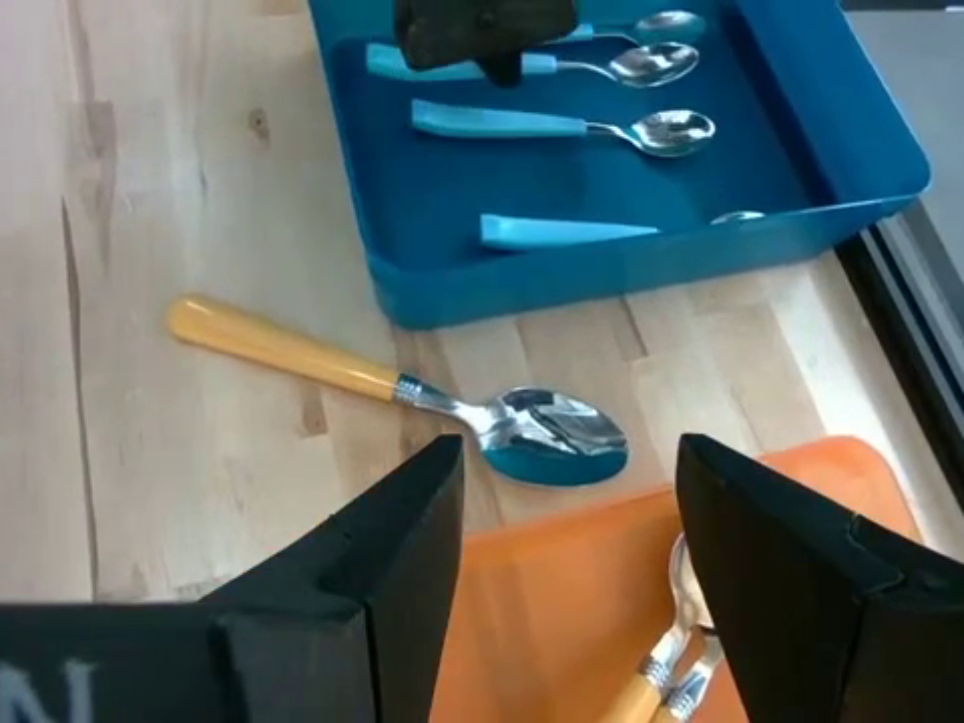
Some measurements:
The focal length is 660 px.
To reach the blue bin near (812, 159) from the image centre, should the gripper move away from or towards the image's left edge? away from
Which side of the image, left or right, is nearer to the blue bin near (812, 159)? right
